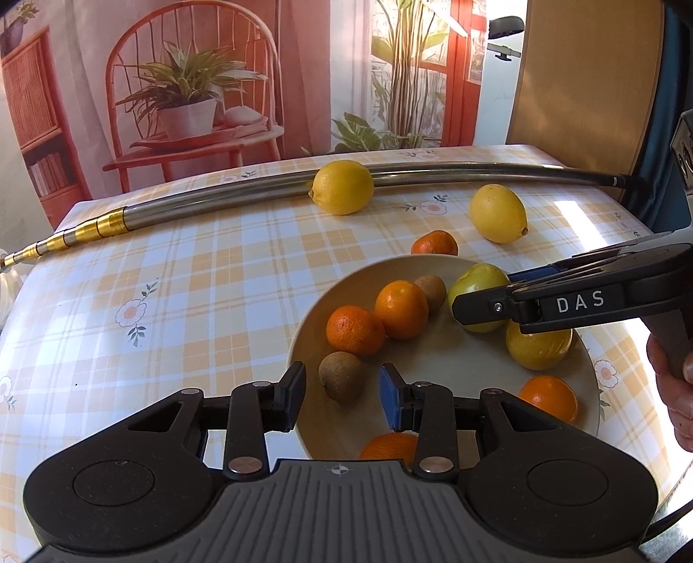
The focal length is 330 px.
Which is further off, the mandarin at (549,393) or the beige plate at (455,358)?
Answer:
beige plate
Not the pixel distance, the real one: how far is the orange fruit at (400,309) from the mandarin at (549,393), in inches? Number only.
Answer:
4.1
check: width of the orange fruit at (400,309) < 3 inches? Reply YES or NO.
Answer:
YES
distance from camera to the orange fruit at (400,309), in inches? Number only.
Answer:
7.5
